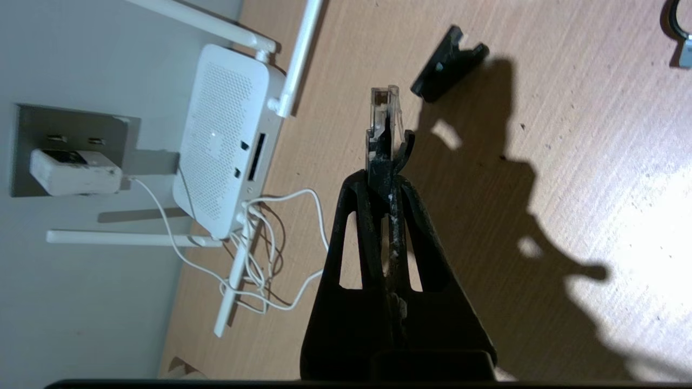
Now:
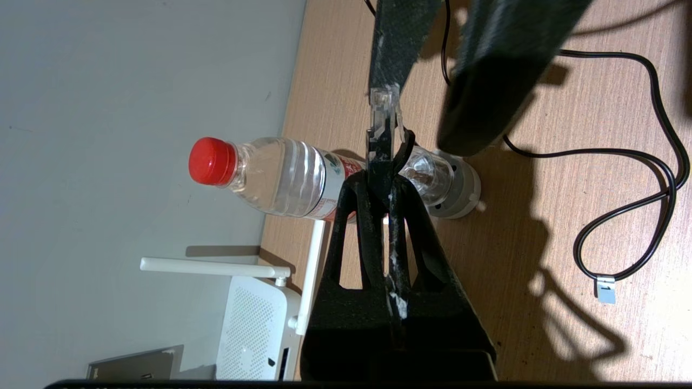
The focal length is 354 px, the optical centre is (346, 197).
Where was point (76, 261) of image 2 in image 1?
out of view
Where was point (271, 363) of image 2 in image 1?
[244, 146]
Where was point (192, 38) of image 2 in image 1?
out of view
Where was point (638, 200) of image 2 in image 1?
out of view
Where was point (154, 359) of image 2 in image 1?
[105, 124]
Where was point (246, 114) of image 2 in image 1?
out of view
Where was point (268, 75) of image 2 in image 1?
out of view
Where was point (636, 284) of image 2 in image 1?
out of view
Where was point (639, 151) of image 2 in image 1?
out of view
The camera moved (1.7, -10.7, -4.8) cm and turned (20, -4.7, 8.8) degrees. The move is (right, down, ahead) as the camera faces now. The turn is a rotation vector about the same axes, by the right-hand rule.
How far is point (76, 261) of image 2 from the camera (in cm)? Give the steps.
Same point in image 1: out of view, so can't triangulate
Depth by eye ≈ 37.3 cm
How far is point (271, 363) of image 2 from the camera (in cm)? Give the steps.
Same point in image 1: (244, 146)
Lens distortion: small
Without the rotation = (244, 146) rotated by (-20, 4.7, -8.8) degrees = (276, 284)
Shift in y = 284 - 363 = -79 px
Pixels from centre = 284 - 197 = 87 px
Depth = (focal length * move down - pixels from centre * move ahead) / shift = (354 * (-10.7) - 87 * (-4.8)) / (-79) = (-3787.8 - (-417.6)) / (-79) = -3370.2 / (-79) = 42.7 cm
